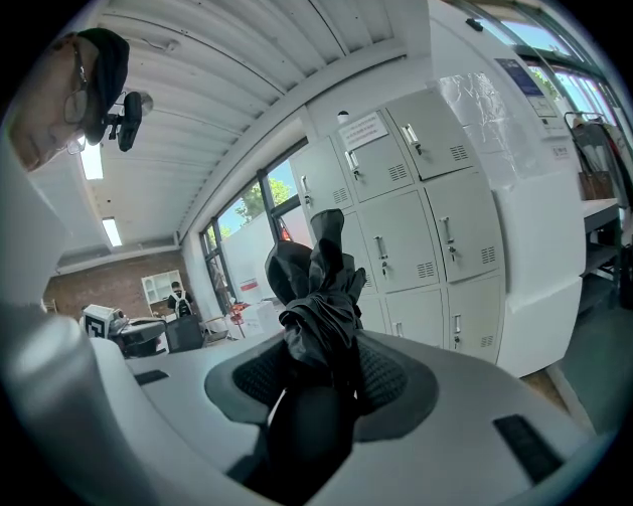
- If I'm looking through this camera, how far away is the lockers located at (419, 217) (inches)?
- around 23.1 inches
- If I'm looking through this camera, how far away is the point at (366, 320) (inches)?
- around 31.1 inches
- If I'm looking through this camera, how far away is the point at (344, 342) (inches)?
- around 3.7 inches
